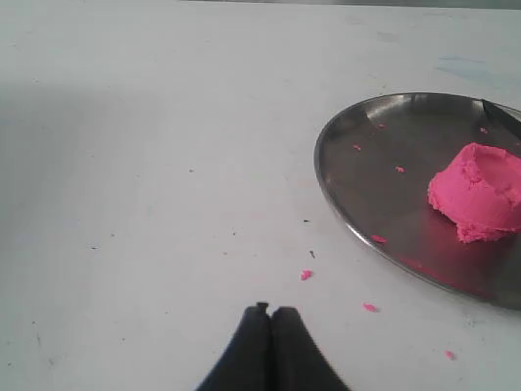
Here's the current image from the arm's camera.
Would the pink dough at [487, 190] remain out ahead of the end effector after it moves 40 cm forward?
no
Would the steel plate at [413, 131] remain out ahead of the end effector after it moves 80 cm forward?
no
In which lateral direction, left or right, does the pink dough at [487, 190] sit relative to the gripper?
Right, judging by the image.
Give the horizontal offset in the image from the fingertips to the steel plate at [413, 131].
Estimate: 13.6 cm to the right.
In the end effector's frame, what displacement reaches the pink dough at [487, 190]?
Go 14.9 cm to the right, 2.9 cm down and 21.3 cm forward.
